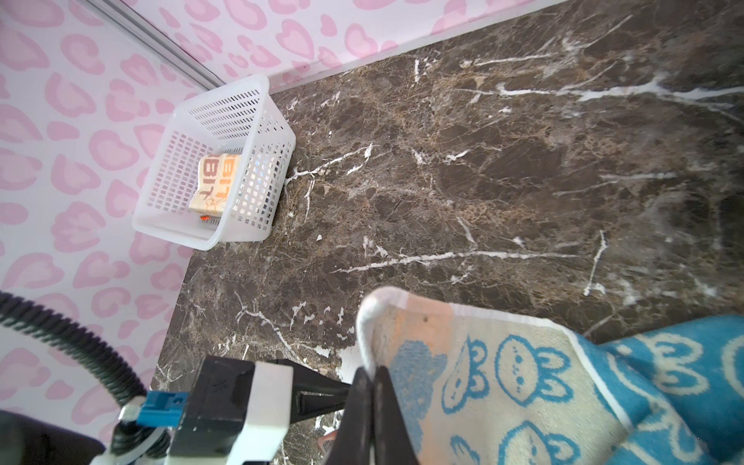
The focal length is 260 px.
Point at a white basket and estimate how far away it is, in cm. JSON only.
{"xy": [231, 120], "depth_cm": 52.3}
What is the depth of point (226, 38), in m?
0.51
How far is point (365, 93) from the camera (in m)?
0.42
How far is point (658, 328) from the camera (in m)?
0.20
